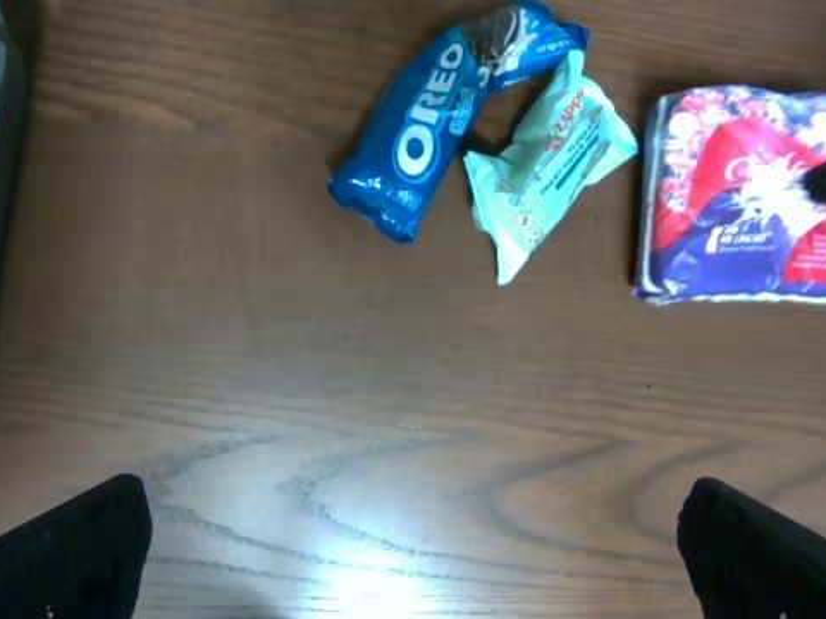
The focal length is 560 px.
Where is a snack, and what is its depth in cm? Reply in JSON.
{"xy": [573, 143], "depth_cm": 31.6}
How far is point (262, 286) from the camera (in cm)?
33.6
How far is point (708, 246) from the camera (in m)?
0.31
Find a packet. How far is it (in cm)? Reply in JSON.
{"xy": [742, 241], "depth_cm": 31.2}
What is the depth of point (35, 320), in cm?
31.8
